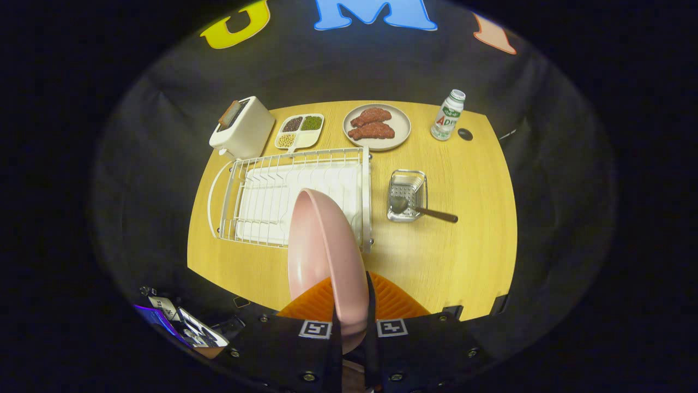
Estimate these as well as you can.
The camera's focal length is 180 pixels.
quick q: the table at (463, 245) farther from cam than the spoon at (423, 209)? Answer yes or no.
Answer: yes
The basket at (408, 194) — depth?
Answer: 39.7 centimetres
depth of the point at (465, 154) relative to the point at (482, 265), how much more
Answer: 9.0 centimetres
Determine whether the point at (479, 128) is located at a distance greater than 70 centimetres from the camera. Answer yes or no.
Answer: no
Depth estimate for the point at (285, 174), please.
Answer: 47.6 centimetres
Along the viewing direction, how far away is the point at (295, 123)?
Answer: 52.8 centimetres
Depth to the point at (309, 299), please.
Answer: 9.4 centimetres
